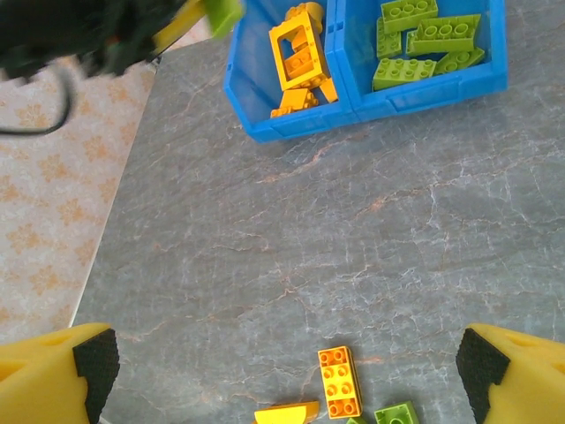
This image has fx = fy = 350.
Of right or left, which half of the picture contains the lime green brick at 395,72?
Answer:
right
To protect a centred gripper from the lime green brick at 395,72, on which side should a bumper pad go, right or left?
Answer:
right
